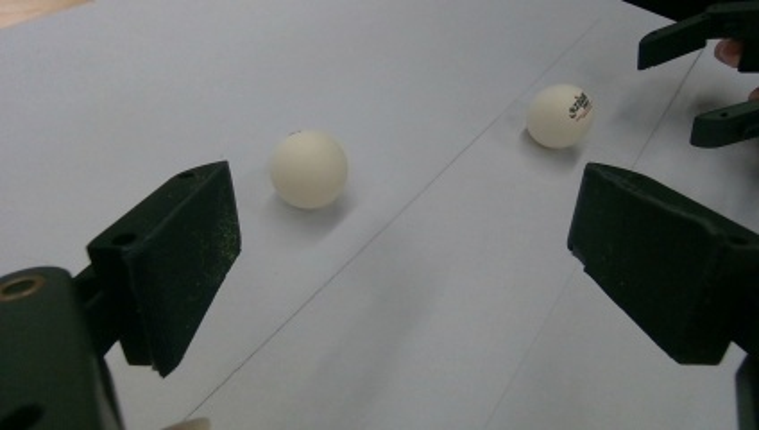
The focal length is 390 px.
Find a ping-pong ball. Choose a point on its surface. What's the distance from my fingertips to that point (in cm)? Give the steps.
Where the fingertips would meet: pixel (396, 198), depth: about 10.8 cm
Ping-pong ball: pixel (559, 111), depth: about 23.5 cm
Forward = object depth - fingertip depth = 23.5 - 10.8 = 12.7 cm
Right of the fingertips: about 10.5 cm
Down from the fingertips: about -5.8 cm
Straight-line distance = sqrt(forward^2 + right^2 + down^2) = sqrt(12.7^2 + 10.5^2 + (-5.8)^2) = 17.5 cm
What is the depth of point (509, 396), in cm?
16.7
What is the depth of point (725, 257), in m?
0.061
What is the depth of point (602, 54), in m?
0.348
